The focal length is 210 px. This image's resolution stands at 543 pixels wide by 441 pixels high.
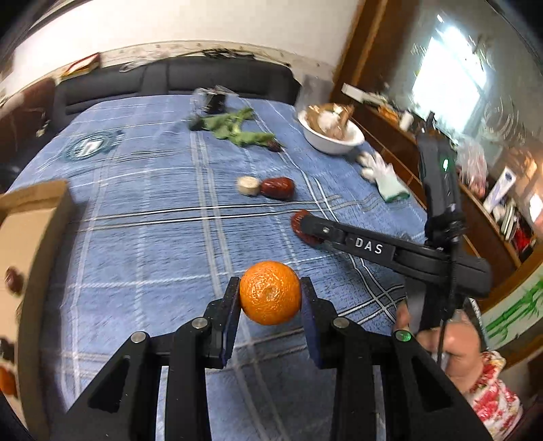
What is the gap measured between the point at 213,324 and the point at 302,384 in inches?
4.36

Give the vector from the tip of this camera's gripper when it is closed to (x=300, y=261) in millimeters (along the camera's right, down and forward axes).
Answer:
(31, 0, 85)

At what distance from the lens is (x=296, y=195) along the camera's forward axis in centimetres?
29.2

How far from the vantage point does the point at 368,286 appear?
0.211 m

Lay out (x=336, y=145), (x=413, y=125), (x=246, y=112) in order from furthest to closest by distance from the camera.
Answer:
(x=413, y=125) → (x=246, y=112) → (x=336, y=145)

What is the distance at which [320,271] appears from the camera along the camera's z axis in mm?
213

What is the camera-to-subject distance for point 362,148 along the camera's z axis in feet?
1.627

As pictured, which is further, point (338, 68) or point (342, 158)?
point (338, 68)

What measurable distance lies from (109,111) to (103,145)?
0.755ft

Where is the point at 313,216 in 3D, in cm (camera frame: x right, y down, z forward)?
(4.2, -1.2, 20.3)

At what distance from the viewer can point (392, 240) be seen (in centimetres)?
11.3

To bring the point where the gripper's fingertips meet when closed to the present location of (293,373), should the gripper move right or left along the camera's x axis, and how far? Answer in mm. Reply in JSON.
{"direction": "right", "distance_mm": 19}

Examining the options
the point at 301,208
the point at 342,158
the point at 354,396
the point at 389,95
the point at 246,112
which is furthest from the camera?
the point at 389,95

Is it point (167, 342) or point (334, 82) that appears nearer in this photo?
point (167, 342)

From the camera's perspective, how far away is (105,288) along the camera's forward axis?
13.9 cm

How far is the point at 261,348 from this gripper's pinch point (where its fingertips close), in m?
0.064

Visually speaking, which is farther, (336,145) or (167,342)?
(336,145)

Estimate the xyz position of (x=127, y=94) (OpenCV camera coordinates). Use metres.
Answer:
(-0.884, -0.829, 0.856)

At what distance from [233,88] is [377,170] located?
43.46 inches

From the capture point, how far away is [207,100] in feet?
1.384

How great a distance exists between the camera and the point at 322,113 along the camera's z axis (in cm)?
37.2

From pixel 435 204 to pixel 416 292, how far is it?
0.071 metres

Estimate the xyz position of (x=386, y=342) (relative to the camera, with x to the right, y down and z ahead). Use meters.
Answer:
(0.047, 0.046, 0.066)

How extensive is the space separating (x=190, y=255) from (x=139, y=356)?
14.2cm

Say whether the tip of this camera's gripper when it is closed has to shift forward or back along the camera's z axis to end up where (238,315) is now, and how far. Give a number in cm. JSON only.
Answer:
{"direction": "back", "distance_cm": 3.2}

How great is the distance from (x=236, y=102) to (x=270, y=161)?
369mm

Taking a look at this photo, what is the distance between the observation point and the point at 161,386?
0.337 feet
